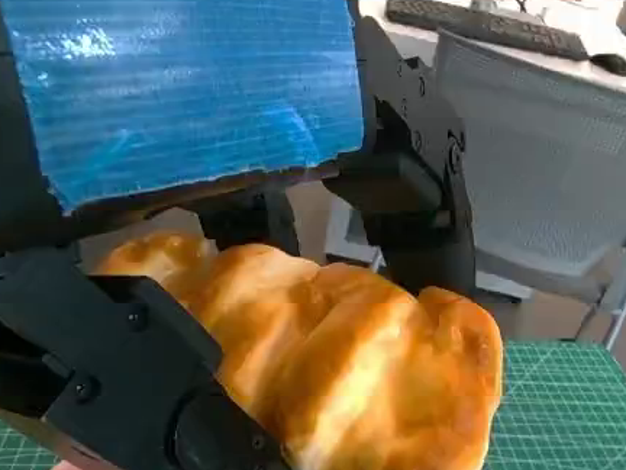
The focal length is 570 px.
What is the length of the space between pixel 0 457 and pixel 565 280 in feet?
2.702

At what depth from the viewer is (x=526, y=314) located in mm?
1357

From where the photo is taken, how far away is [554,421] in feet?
1.207

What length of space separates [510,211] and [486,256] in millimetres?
96

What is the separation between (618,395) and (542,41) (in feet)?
2.175

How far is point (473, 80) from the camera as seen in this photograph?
80.4 centimetres

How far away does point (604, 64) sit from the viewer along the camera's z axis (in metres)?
0.867

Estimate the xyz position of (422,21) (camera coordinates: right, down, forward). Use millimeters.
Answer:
(176, -341, 907)

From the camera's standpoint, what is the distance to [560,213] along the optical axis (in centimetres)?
84.4

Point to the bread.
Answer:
(344, 389)

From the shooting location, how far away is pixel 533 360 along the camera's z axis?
419 mm

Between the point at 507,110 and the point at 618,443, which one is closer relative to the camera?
the point at 618,443

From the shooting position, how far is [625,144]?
0.758 metres

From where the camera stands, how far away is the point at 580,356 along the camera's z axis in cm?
42.9

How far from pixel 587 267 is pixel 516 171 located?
199 mm

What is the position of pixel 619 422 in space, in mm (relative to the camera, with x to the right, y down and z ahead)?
(215, 132, 373)

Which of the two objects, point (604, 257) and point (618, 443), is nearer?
point (618, 443)

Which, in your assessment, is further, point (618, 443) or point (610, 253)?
point (610, 253)
